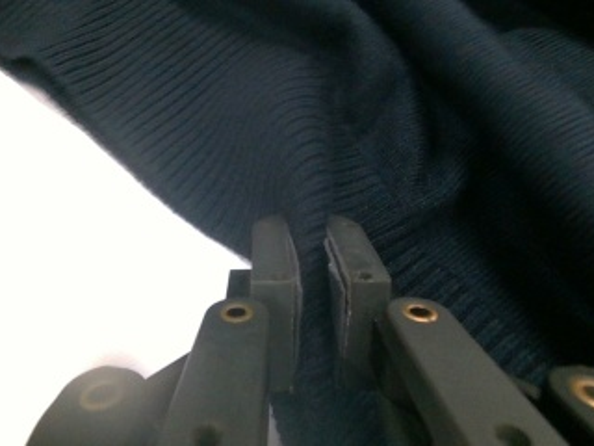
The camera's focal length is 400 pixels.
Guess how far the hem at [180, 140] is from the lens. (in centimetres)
13.8 cm.
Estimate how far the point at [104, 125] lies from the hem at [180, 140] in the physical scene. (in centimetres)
2.8 cm.
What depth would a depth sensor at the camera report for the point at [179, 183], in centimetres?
13.3 cm.
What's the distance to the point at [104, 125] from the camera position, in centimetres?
13.6 cm.
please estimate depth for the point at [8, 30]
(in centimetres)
15.9 cm.
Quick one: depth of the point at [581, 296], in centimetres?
10.4 cm.
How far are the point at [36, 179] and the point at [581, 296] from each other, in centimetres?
17.4 cm.
